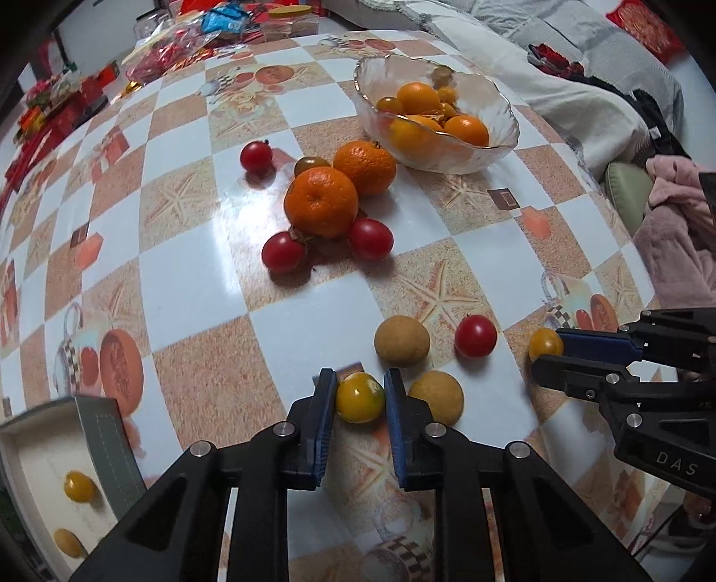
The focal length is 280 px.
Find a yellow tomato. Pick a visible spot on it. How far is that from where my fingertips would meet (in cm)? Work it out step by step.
Where the fingertips would meet: pixel (360, 377), depth ≈ 13.1 cm
Yellow tomato: pixel (360, 397), depth ≈ 10.8 cm
Ahead = object depth − fingertip depth = 10.8 − 13.1 = -2.3 cm
Right of the fingertips ≈ 0.0 cm
Down from the fingertips ≈ 0.3 cm
Straight-line distance = √(ahead² + right² + down²) = √((-2.3)² + 0.0² + 0.3²) = 2.3 cm
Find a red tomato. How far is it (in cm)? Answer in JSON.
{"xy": [475, 336], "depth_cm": 12.4}
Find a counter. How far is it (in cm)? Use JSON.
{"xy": [188, 278], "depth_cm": 13.4}
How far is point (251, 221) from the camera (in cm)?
14.8
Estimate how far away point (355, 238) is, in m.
0.134
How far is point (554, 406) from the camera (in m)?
0.136
